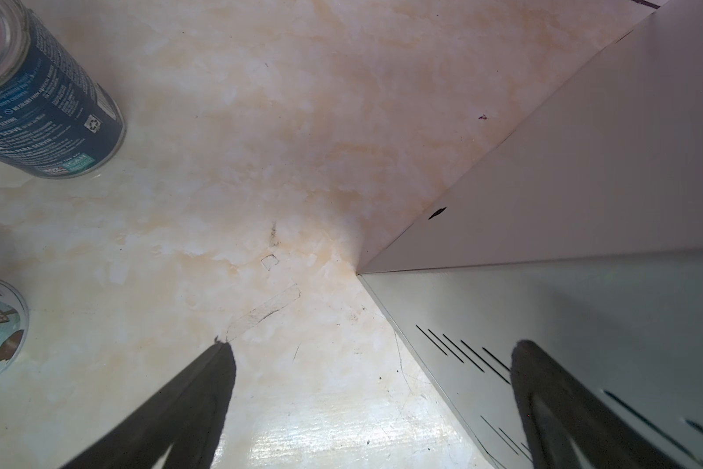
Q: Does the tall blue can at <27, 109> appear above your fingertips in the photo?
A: Yep
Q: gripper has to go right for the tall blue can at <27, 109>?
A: Nope
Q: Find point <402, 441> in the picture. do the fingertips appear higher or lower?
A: Higher
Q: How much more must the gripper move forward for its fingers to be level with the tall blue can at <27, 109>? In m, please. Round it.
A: 0.12 m
